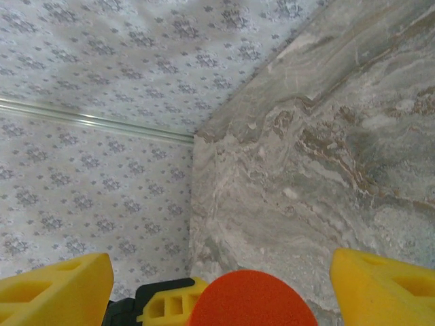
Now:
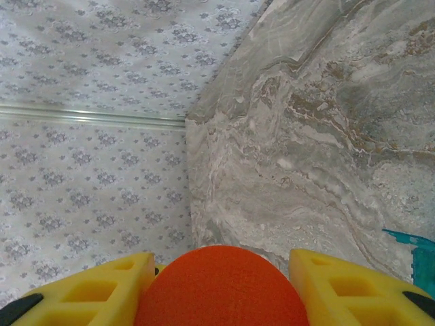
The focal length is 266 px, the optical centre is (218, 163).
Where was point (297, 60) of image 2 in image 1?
[312, 99]
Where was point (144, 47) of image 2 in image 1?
[167, 67]
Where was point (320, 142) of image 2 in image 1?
[327, 178]
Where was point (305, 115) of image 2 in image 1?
[315, 151]
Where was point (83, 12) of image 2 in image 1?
[117, 30]
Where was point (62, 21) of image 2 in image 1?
[96, 36]
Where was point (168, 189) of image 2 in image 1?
[169, 202]
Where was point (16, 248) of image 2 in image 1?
[15, 244]
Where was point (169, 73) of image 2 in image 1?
[186, 91]
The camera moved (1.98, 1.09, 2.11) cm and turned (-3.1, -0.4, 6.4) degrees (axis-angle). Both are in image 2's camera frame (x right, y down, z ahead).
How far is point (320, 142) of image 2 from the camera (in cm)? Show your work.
Match in image 1: (327, 178)
Lens distortion: small
Corrected for the turn = (327, 178) rotated by (3.1, 0.4, -6.4) degrees = (329, 151)
Disparity in x = 329 - 320 = 9 px, too small to triangulate
Depth by eye ≈ 31.7 cm
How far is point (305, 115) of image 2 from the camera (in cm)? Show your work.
Match in image 1: (315, 151)
Lens distortion: small
Corrected for the turn = (315, 151) rotated by (3.1, 0.4, -6.4) degrees = (315, 126)
Disparity in y = 126 - 115 = 11 px
Pixels from centre = 126 - 163 = -37 px
Depth = (focal length * move down - pixels from centre * move ahead) / disparity = (266 * 1.09 - (-37) * 2.11) / 11 = (289.94 - (-78.07)) / 11 = 368.01 / 11 = 33.5 cm
